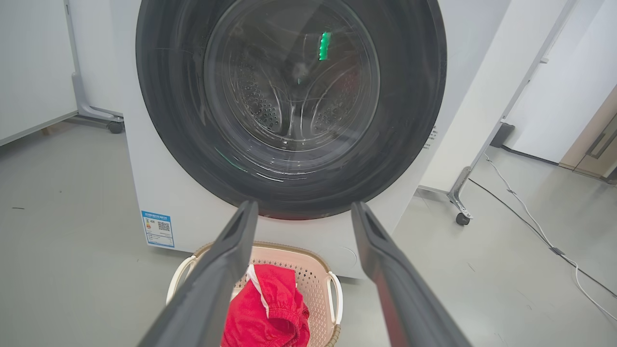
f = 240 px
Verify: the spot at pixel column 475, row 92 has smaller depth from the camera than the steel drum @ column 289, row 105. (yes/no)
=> No
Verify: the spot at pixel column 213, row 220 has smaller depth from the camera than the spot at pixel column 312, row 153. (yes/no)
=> No
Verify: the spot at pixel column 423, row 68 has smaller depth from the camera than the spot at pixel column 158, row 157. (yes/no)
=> Yes
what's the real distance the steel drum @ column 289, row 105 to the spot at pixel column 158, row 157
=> 26.8 cm
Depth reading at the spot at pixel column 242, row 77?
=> 39.2 cm
